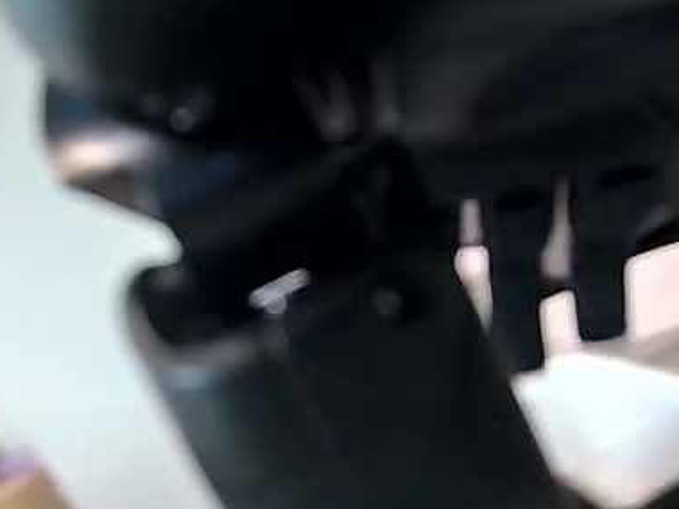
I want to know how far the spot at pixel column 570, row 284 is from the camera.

11.4 centimetres

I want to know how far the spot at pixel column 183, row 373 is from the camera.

6.4 centimetres

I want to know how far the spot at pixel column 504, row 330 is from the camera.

11.2 centimetres

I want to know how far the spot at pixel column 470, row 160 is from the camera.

7.0 centimetres

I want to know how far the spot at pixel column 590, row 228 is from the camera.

9.6 centimetres

